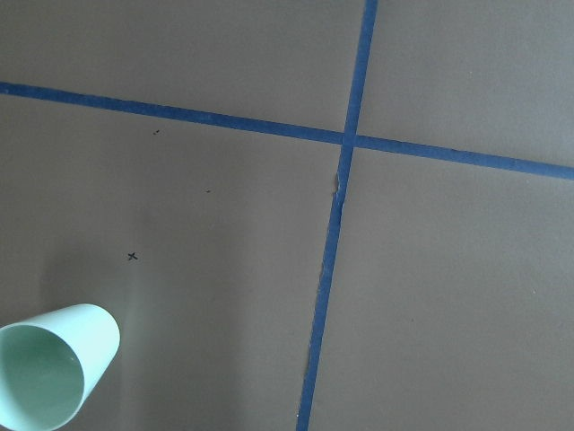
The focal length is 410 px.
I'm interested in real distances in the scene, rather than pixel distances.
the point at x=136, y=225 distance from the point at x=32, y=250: 4 inches
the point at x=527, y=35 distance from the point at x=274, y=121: 9 inches
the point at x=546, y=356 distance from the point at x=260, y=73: 13 inches
